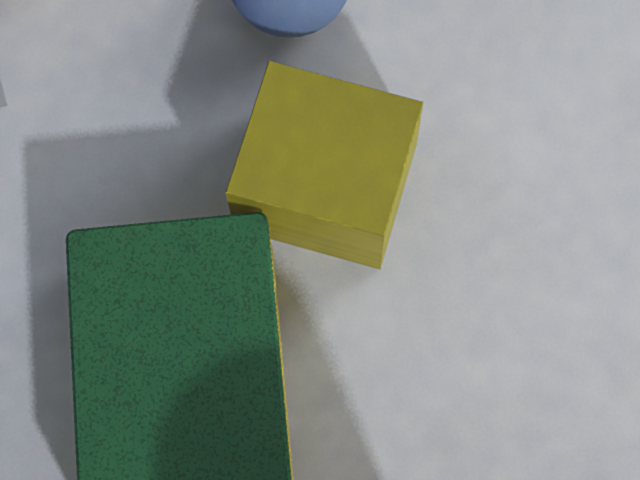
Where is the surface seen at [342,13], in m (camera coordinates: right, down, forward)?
(0.008, -0.080, 0.489)

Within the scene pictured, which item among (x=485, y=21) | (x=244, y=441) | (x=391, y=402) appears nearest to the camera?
(x=244, y=441)

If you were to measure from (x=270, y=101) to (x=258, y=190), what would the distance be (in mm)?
30

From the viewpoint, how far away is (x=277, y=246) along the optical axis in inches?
18.33

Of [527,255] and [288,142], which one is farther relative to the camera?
[527,255]

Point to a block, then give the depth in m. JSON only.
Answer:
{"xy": [325, 162], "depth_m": 0.431}

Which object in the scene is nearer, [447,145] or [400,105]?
[400,105]

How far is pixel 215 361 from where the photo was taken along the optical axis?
418 millimetres

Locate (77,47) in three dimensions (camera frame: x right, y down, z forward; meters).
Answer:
(-0.085, -0.067, 0.486)

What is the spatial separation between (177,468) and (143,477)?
10 millimetres

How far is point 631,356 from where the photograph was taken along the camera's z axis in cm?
45.4

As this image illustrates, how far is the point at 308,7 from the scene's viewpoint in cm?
45.5

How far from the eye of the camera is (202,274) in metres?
0.426

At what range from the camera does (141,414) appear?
0.414 meters

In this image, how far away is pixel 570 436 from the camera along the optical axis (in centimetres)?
44.7

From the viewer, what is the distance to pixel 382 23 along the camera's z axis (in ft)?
1.600

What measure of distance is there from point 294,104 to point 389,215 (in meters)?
0.047

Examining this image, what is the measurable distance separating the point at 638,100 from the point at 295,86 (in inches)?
4.87
